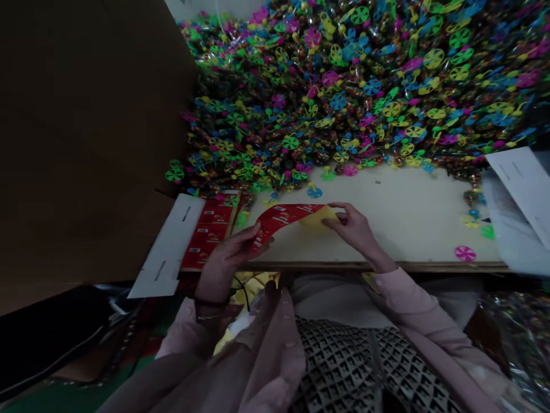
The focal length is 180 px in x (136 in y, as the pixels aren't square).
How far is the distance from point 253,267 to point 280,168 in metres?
0.348

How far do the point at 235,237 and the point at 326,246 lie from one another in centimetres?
21.1

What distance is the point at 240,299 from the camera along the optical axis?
3.294 ft

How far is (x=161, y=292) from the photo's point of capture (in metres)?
0.442

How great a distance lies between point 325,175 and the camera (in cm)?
52.2

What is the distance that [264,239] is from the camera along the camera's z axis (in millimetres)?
285

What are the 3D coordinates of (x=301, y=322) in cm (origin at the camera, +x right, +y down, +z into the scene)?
(4.2, 23.7, 28.1)

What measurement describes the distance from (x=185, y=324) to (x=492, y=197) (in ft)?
2.526

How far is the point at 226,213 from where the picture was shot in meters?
0.508

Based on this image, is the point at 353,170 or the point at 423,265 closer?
the point at 423,265

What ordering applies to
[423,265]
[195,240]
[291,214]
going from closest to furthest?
[291,214] → [423,265] → [195,240]

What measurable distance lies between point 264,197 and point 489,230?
58.1 centimetres

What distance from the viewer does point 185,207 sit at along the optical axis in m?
0.515

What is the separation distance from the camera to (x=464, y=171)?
0.430m

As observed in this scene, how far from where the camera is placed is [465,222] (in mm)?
402

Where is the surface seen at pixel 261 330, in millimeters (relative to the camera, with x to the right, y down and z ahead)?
(-15, 197, 226)

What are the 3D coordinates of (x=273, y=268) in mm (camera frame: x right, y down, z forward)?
(-1, 182, 410)

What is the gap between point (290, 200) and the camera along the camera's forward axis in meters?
0.514

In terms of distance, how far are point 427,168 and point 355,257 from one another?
372mm

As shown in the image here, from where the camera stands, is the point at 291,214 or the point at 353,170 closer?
the point at 291,214

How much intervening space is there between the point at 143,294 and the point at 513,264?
32.07 inches

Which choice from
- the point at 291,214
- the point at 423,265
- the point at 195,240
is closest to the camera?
the point at 291,214

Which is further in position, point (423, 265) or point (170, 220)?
point (170, 220)
